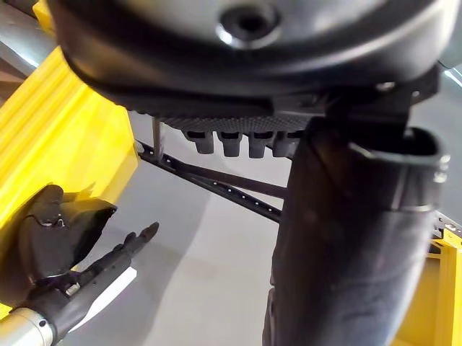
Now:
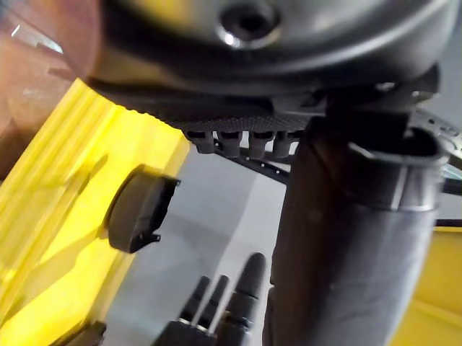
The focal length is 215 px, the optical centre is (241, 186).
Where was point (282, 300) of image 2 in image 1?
on the gripper
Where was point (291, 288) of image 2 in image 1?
on the gripper
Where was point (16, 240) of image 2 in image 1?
out of view
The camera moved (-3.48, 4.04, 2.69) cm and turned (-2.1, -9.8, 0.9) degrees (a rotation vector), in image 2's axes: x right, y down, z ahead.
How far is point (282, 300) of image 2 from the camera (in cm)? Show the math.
In image 1: it moves with the camera, so can't triangulate
Depth by eye ≈ 6.4 cm
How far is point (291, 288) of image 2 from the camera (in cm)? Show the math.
In image 1: it moves with the camera, so can't triangulate
Depth by eye ≈ 6.0 cm
